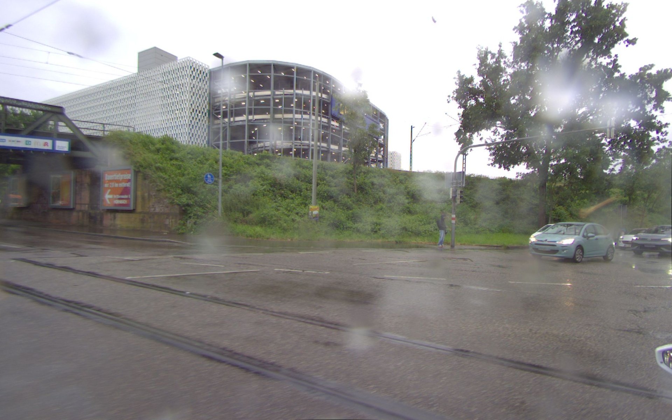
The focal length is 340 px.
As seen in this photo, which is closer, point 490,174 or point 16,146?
point 16,146

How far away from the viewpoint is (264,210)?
815 inches

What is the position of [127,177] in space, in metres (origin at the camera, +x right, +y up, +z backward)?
(-14.16, 2.23, -23.13)

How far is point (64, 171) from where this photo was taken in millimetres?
27286

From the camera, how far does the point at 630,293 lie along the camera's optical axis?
6926 millimetres

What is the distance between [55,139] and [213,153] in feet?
36.3

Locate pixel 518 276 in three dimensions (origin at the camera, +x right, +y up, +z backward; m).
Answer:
(4.52, -1.54, -8.65)

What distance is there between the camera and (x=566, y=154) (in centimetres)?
2536

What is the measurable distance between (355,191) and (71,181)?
22.4 metres

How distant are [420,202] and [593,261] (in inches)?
748

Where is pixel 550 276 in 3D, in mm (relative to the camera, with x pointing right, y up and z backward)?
(5360, -1552, -8719)

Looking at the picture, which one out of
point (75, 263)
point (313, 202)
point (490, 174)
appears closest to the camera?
point (75, 263)

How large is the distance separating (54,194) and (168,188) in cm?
1400

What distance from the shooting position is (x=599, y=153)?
2546 cm

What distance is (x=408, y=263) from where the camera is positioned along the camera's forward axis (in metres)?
10.5

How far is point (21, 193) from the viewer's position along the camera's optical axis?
31319 mm

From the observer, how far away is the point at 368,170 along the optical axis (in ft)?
111

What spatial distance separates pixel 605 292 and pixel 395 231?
15.2 metres

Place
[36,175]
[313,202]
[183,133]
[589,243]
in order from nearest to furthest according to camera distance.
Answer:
1. [589,243]
2. [313,202]
3. [36,175]
4. [183,133]

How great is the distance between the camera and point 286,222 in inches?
797

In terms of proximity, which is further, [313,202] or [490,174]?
[490,174]

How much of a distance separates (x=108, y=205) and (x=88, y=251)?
15.0m
